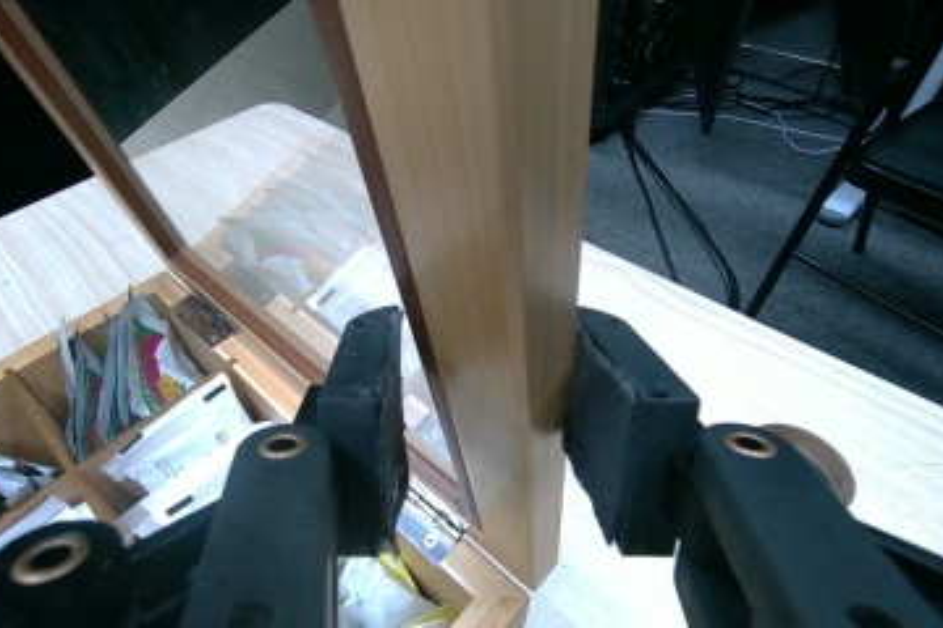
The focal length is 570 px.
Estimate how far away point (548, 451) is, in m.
0.100
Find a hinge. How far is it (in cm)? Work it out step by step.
Position in the image: (430, 527)
Edges: (408, 540), (442, 504)
Apparent span = sqrt((442 - 408)**2 + (540 - 504)**2) = 50 px
Real span ~ 1.6 cm
Distance from the camera = focal length * real span / apparent span = 570 * 1.6 / 50 = 18.2 cm
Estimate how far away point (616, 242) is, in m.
1.382
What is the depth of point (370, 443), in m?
0.065
